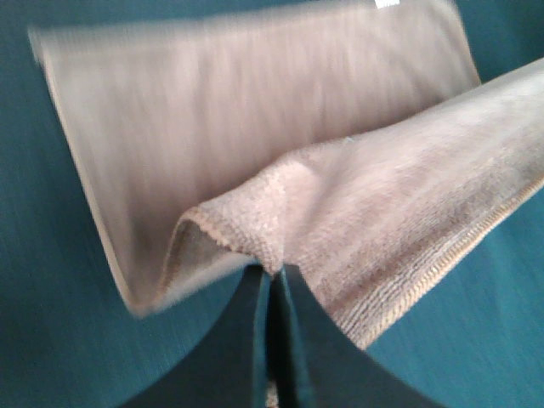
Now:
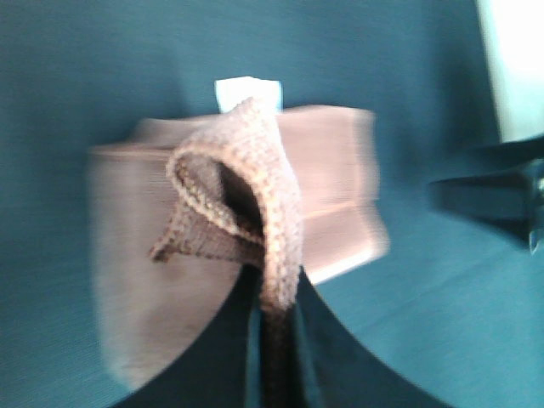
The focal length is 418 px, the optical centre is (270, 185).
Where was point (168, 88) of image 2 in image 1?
out of view
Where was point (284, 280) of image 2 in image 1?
moved
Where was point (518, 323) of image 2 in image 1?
out of view
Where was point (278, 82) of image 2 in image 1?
out of view
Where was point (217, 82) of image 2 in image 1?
out of view
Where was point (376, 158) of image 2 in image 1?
[459, 47]
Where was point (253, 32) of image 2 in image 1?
out of view
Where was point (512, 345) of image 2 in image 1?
out of view
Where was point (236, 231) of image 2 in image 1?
moved
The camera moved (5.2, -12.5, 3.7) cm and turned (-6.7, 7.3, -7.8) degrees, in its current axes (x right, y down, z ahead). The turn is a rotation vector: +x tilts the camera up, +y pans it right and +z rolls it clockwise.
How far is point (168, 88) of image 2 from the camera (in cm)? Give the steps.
Match in image 1: out of view, so can't triangulate
Depth by eye ≈ 25.4 cm
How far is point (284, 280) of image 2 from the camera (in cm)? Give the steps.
Match in image 1: it moved, so can't triangulate
Depth by eye ≈ 9.5 cm
